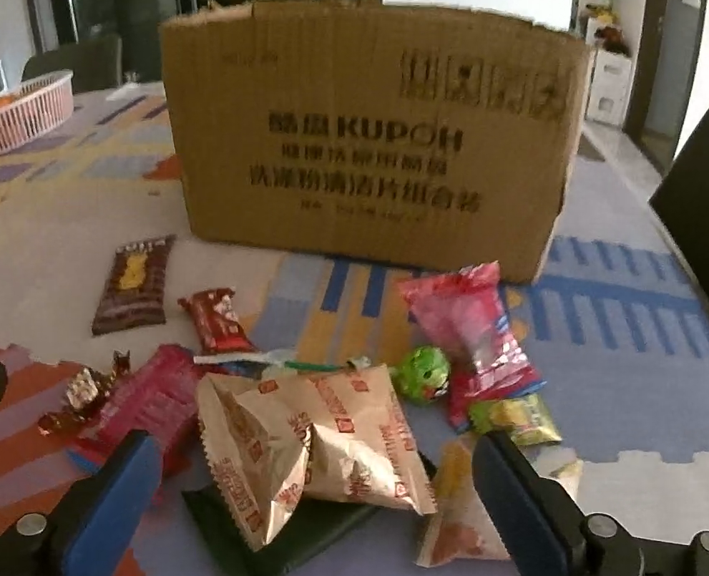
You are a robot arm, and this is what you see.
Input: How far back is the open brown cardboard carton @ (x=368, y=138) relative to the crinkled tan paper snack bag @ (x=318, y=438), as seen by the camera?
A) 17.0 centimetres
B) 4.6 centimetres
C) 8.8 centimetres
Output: C
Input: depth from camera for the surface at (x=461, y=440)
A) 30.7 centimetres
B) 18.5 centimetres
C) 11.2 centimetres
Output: B
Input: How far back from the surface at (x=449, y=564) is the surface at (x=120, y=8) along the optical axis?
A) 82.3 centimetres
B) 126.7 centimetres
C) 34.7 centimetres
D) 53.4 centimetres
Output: B
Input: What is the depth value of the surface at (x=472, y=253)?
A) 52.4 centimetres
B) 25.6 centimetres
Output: B
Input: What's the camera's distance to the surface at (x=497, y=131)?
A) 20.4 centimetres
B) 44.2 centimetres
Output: A
